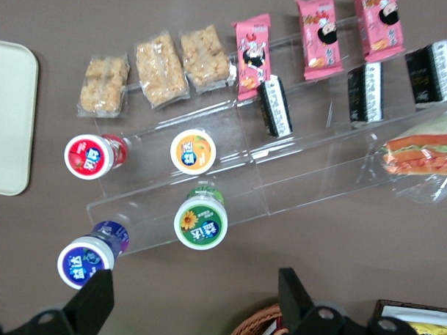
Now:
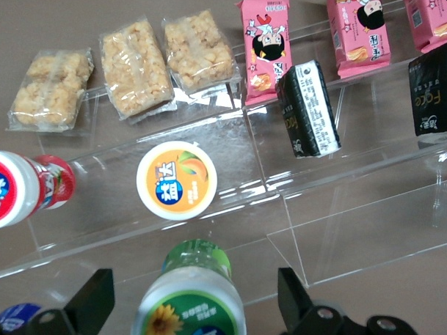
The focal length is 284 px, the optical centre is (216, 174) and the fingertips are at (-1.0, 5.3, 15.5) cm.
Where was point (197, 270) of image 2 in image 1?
[205, 197]
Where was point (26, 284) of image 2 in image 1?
[107, 210]
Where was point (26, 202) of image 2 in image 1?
[109, 164]
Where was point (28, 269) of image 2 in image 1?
[107, 202]
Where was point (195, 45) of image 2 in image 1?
[203, 54]
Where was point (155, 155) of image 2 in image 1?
[180, 138]
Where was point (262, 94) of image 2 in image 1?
[249, 90]
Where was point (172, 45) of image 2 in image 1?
[187, 53]
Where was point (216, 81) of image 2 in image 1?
[218, 80]
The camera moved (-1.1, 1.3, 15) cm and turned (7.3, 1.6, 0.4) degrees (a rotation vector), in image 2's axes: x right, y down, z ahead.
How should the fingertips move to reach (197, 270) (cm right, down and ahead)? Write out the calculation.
Same point in image 1: (205, 197)
Lens distortion: small
Corrected for the turn = (205, 197) rotated by (-7.3, -1.6, -0.4) degrees = (197, 234)
Parallax in y = 234 - 270 = -36 px
Pixels from centre = 234 - 174 = 60 px
Depth = (focal length * move down - pixels from centre * move ahead) / parallax = (284 * 1.3 - 60 * 15) / (-36) = (369.2 - 900) / (-36) = -530.8 / (-36) = 14.7 cm
Right of the camera = (x - centre x) * depth / focal length = (197 - 216) * 14.7 / 284 = -1.0 cm
Down from the camera = (y - centre y) * depth / focal length = (270 - 174) * 14.7 / 284 = 5.0 cm
From the fingertips = (right, down, depth) - fingertips = (-1.0, 5.0, 14.7) - (-1.0, 5.3, 15.5) = (0.0, -0.3, -0.8) cm
If I closed now, would that point be between the fingertips? yes
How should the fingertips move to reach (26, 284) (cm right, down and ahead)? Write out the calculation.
Same point in image 1: (107, 210)
Lens distortion: small
Corrected for the turn = (107, 210) rotated by (-7.3, -1.6, -0.4) degrees = (95, 249)
Parallax in x = 95 - 26 = 69 px
Pixels from centre = 95 - 216 = -121 px
Depth = (focal length * move right - pixels from centre * move ahead) / parallax = (284 * (-1.1) - (-121) * 15) / 69 = (-312.4 - (-1815)) / 69 = 1502.6 / 69 = 21.8 cm
Right of the camera ~ -14.7 cm
Down from the camera ~ 8.7 cm
From the fingertips = (right, down, depth) - fingertips = (-14.7, 8.7, 21.8) - (-1.0, 5.3, 15.5) = (-13.7, 3.4, 6.3) cm
If I closed now, would that point be between the fingertips? no
